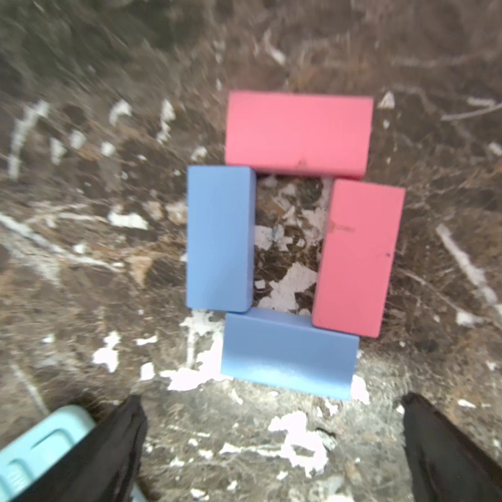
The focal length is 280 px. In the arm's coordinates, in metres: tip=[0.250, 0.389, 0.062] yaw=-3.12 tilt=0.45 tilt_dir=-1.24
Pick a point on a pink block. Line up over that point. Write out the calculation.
Pink block: at (304, 134)
Going straight down, the gripper lands at: (284, 369)
Error right in the image ≈ 0.008 m
Error up in the image ≈ 0.095 m
Image right, in the arm's axes = (cos(yaw), sin(yaw)) = (cos(-3.12), sin(-3.12)) = (-1.000, -0.022)
Image up, in the arm's axes = (-sin(yaw), cos(yaw)) = (0.022, -1.000)
Move = error right × image right + error up × image up = 0.008 × (-1.000, -0.022) + 0.095 × (0.022, -1.000) = (-0.006, -0.095) m
Goal = tip + move = (0.250, 0.389) + (-0.006, -0.095) = (0.244, 0.294) m
Distance to move = √((-0.006)² + (-0.095)²) = 0.095 m
Lined up already (within 0.02 m)? 0.095 ≥ 0.02, so no
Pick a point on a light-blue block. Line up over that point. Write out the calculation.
Light-blue block: at (221, 185)
Going straight down, the gripper lands at: (284, 369)
Error right in the image ≈ -0.027 m
Error up in the image ≈ 0.077 m
Image right, in the arm's axes = (cos(yaw), sin(yaw)) = (cos(-3.12), sin(-3.12)) = (-1.000, -0.022)
Image up, in the arm's axes = (-sin(yaw), cos(yaw)) = (0.022, -1.000)
Move = error right × image right + error up × image up = -0.027 × (-1.000, -0.022) + 0.077 × (0.022, -1.000) = (0.029, -0.076) m
Goal = tip + move = (0.250, 0.389) + (0.029, -0.076) = (0.279, 0.313) m
Distance to move = √(0.029² + (-0.076)²) = 0.081 m
Lined up already (within 0.02 m)? 0.081 ≥ 0.02, so no
